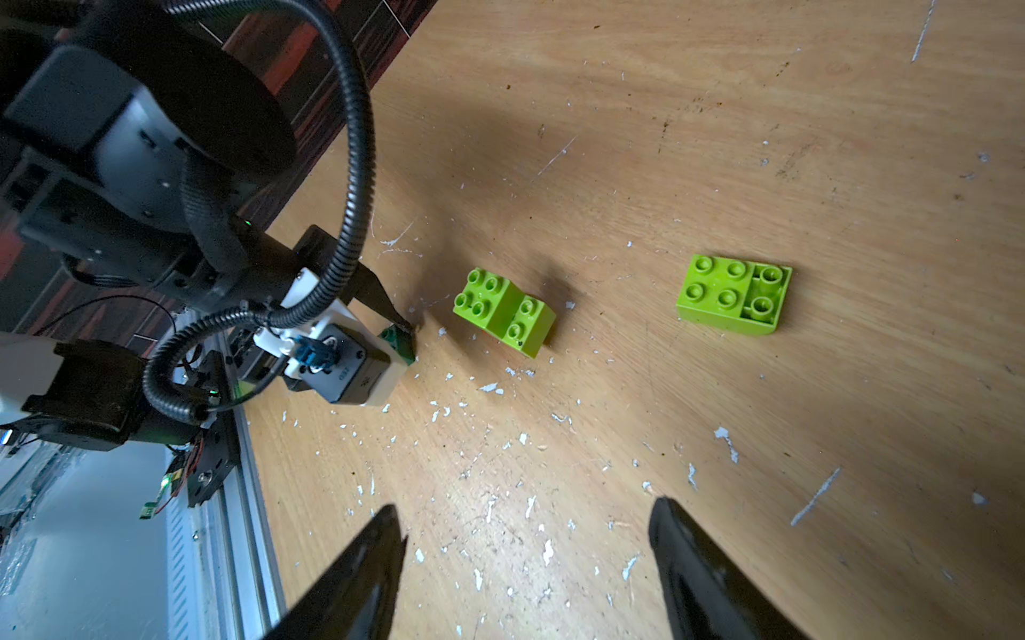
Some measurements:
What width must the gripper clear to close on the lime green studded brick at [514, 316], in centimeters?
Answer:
about 3.2 centimeters
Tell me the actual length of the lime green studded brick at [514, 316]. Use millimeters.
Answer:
about 59 millimeters
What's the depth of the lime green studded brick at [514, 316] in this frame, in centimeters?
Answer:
about 22.6 centimeters
